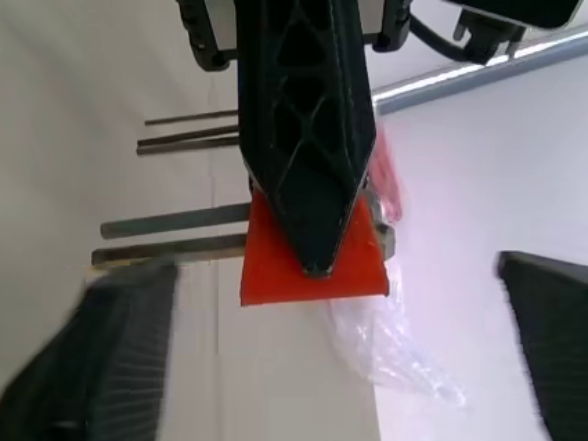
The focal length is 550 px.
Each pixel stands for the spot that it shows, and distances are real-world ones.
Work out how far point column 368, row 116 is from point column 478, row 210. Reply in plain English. A straight line from point column 368, row 116 to point column 478, row 210 would be 76.2 centimeters long.
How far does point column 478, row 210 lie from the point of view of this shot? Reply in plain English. Point column 478, row 210 is at a depth of 82.9 centimeters.
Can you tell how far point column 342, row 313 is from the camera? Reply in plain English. Seen from the camera, point column 342, row 313 lies at a depth of 54.4 centimeters.
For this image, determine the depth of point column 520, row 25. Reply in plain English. Point column 520, row 25 appears at a camera distance of 16.4 centimeters.
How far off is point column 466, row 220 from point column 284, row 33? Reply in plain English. Taking depth into account, point column 284, row 33 and point column 466, row 220 are 76.5 centimeters apart.
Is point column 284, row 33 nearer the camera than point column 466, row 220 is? Yes
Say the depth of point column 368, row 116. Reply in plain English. The z-distance from the camera to point column 368, row 116 is 11.1 centimeters.
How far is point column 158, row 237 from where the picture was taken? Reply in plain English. Judging by eye, point column 158, row 237 is 10.7 centimeters from the camera.
